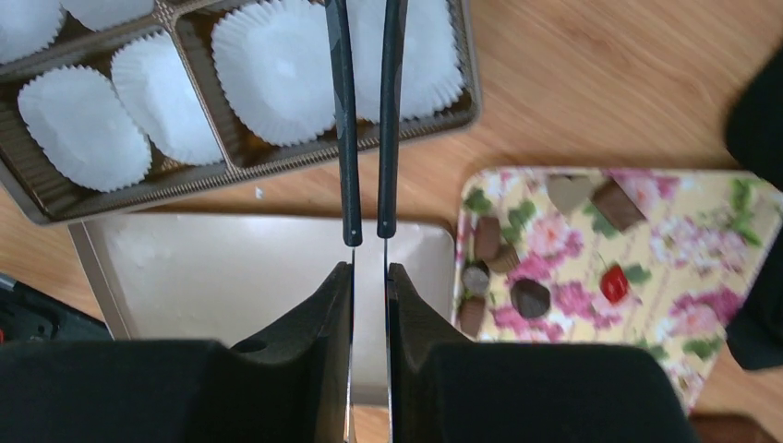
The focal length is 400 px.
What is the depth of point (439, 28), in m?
0.238
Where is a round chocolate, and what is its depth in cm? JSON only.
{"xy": [476, 272], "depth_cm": 30.5}
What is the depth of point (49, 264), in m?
0.372
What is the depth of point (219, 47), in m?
0.246
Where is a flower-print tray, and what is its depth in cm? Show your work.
Location: (689, 254)
Edge pixels: (461, 206), (744, 299)
Size in pixels = √((744 - 461)² + (299 - 206)²) = 298 px
Real size ≈ 22.6 cm
Depth = focal length · real size / size in pixels = 400 · 22.6 / 298 = 30.3 cm
